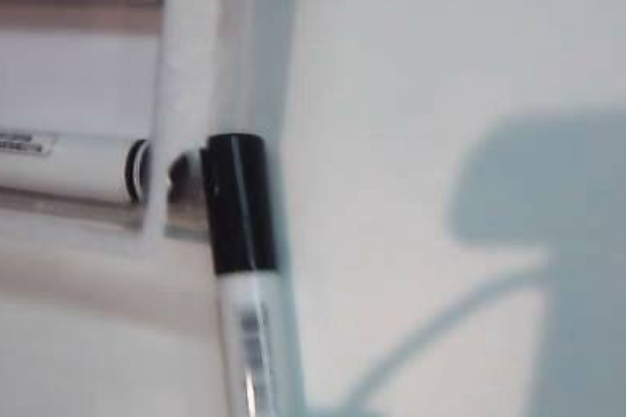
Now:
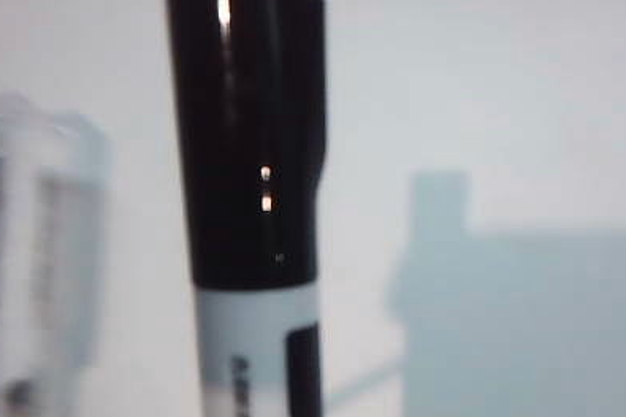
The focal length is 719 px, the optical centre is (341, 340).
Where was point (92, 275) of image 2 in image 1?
[281, 36]
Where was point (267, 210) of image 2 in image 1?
moved
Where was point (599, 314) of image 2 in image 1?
out of view
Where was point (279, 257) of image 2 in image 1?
moved
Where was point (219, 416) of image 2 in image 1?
moved
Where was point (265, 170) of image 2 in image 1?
moved
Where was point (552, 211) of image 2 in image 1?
out of view
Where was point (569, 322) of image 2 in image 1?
out of view
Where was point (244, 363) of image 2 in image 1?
moved
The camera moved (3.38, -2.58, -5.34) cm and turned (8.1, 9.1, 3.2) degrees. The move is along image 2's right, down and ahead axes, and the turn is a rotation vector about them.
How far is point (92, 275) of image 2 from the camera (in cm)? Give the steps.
Match in image 1: (281, 36)
Lens distortion: small
Without the rotation = (281, 36) rotated by (-8.1, -9.1, -3.2) degrees = (155, 150)
Parallax in y = 150 − 275 = -125 px
Pixels from centre = 150 − 340 = -190 px
Depth = (focal length × move down − pixels from centre × move ahead) ÷ parallax = (719 × (-2.58) − (-190) × (-5.34)) ÷ (-125) = (-1855.02 − 1014.6) ÷ (-125) = -2869.62 ÷ (-125) = 23.0 cm
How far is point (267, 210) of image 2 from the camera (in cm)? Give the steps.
Match in image 1: it moved, so can't triangulate
Depth ≈ 6.7 cm
